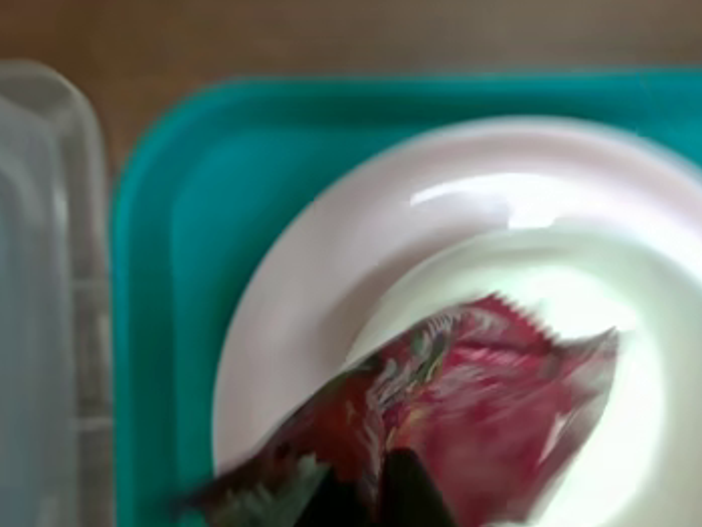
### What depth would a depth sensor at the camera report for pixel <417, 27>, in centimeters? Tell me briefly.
21.4 cm.

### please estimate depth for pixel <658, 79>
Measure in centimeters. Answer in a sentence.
The camera is 19.6 cm from pixel <658, 79>.

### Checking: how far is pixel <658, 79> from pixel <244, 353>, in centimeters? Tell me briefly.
15.3 cm or so.

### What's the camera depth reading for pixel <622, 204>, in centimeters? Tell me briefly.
Maybe 18.3 cm.

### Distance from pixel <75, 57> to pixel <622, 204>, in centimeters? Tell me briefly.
18.2 cm

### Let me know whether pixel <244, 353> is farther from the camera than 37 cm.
No

